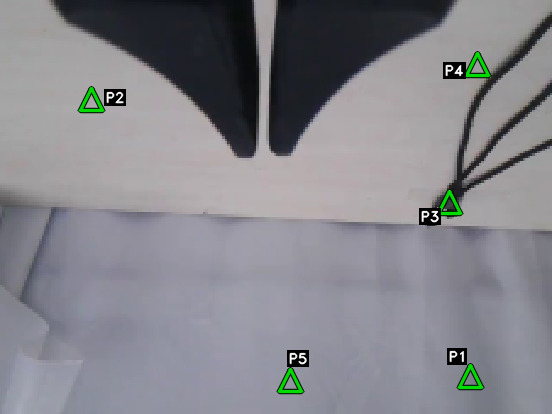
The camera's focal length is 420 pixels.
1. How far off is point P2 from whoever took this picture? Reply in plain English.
The distance between the lens and point P2 is 47.3 cm.
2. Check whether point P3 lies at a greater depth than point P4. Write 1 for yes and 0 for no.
1
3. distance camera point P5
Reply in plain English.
Looking through the camera, point P5 is about 63.1 cm away.
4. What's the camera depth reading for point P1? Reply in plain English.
Measured from the camera, point P1 is 63.5 cm away.
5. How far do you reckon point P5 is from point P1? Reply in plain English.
The estimated distance from point P1 to point P5 is 26.7 cm.
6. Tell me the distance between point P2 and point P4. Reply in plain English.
Point P4 lies at a distance from point P2 of about 39.8 cm.
